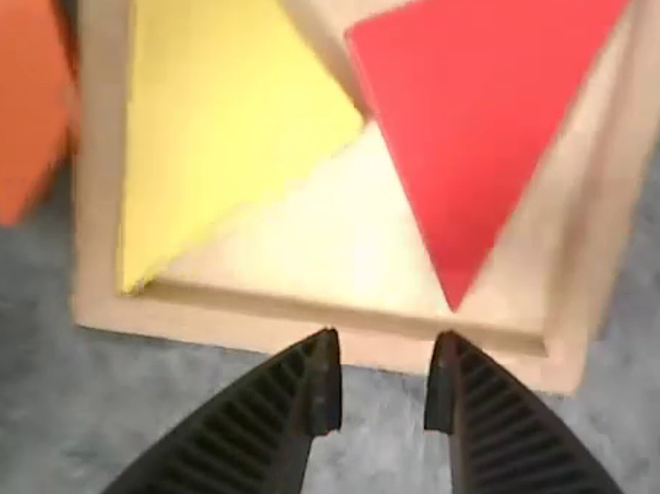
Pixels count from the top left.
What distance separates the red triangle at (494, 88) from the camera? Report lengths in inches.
The estimated depth of the red triangle at (494, 88) from the camera is 5.5 in.
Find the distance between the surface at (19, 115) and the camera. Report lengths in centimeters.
The range from the camera to the surface at (19, 115) is 14.6 cm.
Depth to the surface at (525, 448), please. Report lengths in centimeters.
From the viewpoint of this photo, the surface at (525, 448) is 9.4 cm away.
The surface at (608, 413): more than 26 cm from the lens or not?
No
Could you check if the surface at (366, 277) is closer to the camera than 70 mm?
No
